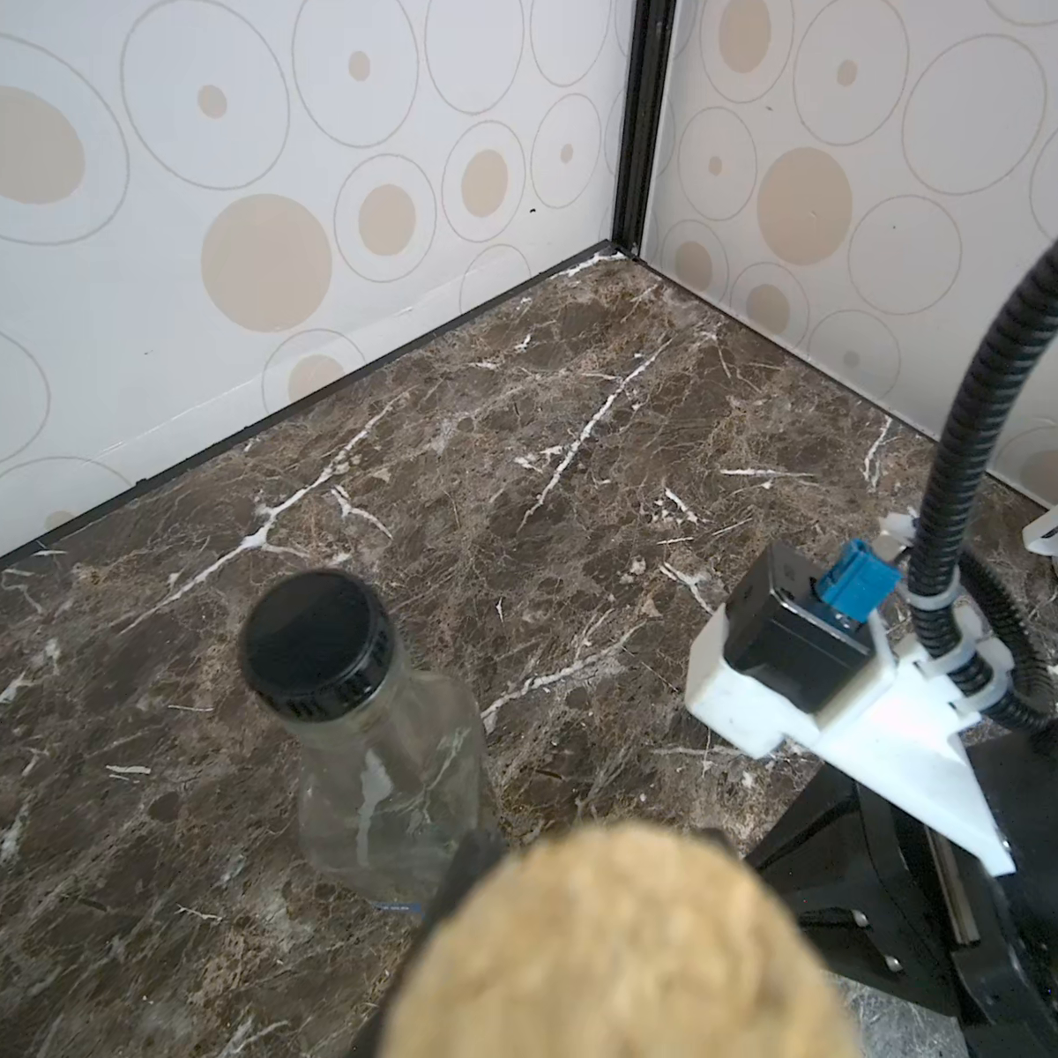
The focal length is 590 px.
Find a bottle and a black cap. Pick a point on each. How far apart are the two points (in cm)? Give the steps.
Bottle: at (389, 733), depth ≈ 14.2 cm
Black cap: at (318, 644), depth ≈ 11.8 cm
Offset across the image ≈ 2.5 cm
Depth offset = 14.2 − 11.8 = 2.4 cm
Distance = √(offset across the image² + depth offset²) = √(2.5² + 2.4²) = 3.5 cm
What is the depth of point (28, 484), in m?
0.440
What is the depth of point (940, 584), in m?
0.146
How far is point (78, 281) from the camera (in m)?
0.398
